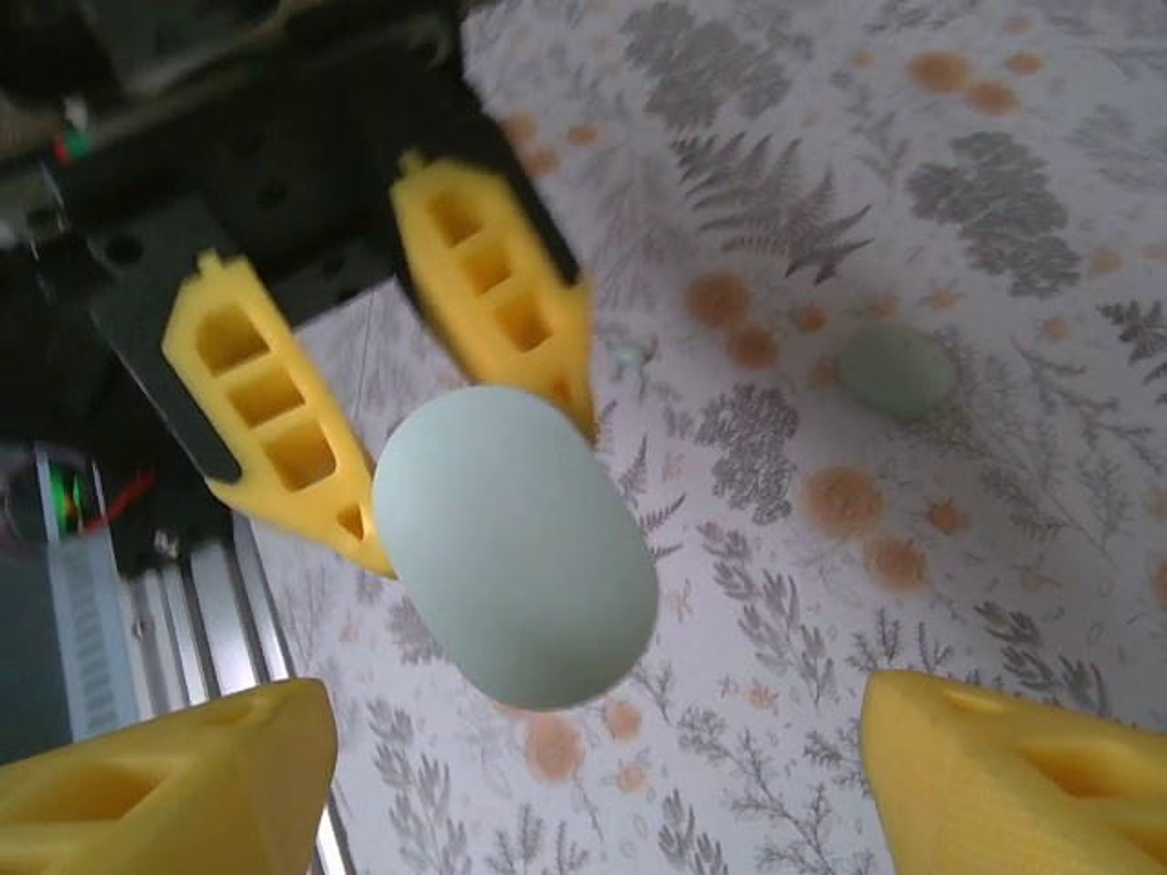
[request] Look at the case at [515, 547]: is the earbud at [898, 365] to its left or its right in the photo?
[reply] right
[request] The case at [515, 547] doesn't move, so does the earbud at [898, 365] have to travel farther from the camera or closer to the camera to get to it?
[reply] closer
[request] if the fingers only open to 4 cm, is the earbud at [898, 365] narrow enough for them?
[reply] No
